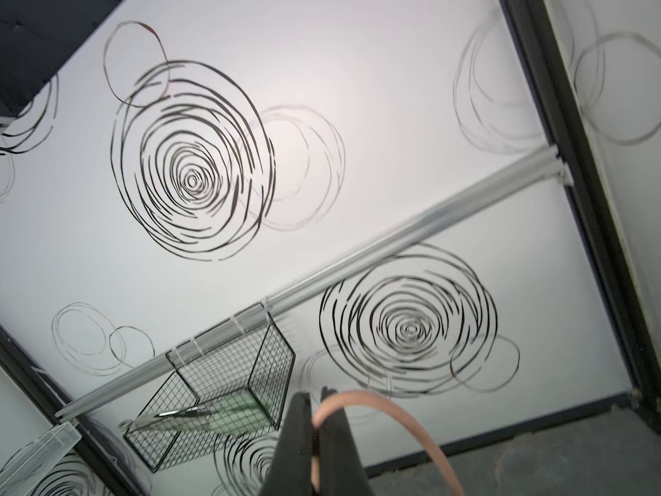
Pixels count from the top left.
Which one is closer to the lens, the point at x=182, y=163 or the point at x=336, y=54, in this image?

The point at x=336, y=54

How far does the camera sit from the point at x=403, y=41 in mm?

407 millimeters

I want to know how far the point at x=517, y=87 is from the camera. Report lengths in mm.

413 millimeters

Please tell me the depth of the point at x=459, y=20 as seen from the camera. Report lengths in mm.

395 millimeters

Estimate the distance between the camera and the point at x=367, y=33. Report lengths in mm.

407 millimeters

